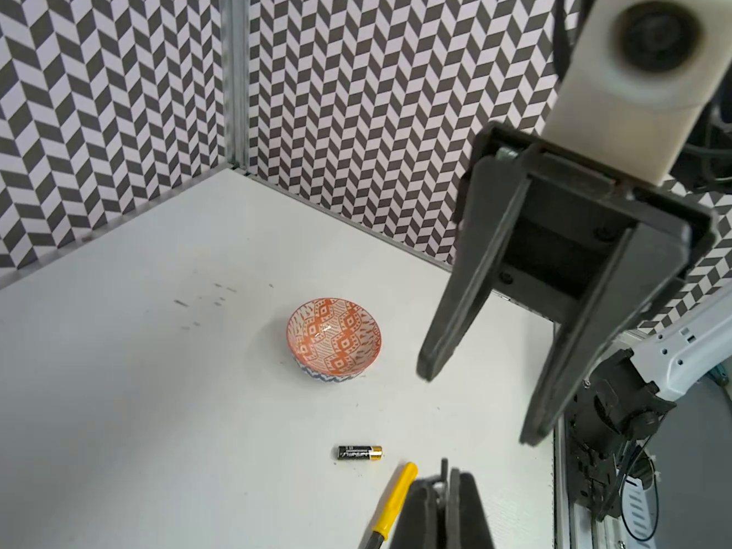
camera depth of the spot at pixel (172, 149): 69 cm
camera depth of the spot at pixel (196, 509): 36 cm
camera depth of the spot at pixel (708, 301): 38 cm
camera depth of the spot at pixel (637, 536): 44 cm
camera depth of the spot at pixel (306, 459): 41 cm
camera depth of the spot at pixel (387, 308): 59 cm
